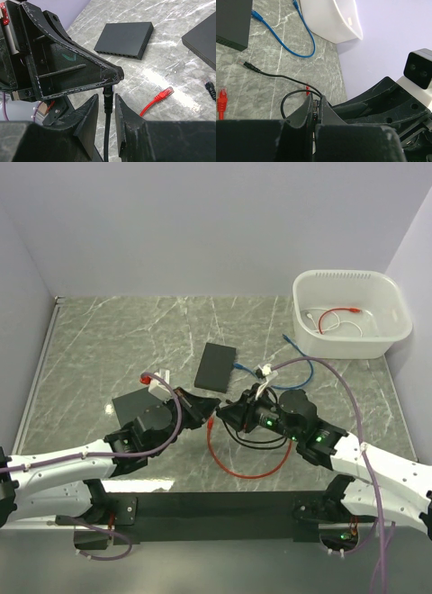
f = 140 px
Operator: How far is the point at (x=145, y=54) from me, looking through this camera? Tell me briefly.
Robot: 0.357 m.
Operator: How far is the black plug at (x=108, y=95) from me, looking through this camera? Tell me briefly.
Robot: 0.145 m.
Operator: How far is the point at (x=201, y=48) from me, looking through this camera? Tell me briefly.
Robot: 0.262 m.
